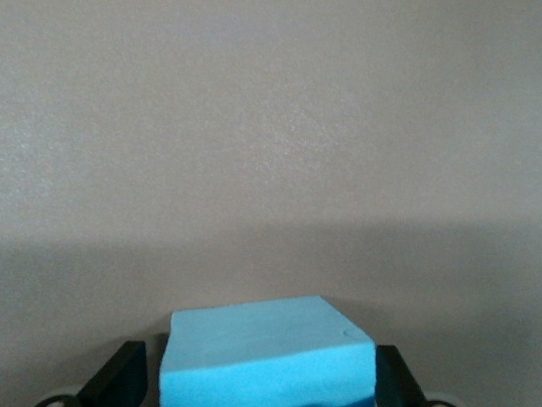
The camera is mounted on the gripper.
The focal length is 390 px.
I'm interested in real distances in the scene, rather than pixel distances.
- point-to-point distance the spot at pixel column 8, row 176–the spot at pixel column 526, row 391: 25.0 cm
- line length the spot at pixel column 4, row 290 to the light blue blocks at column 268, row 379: 10.5 cm
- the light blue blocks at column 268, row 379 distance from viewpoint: 11.1 cm
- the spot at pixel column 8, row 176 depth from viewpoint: 14.6 cm
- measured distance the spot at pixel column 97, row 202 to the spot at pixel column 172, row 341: 6.2 cm
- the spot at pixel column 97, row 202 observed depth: 15.1 cm
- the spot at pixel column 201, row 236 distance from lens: 15.8 cm
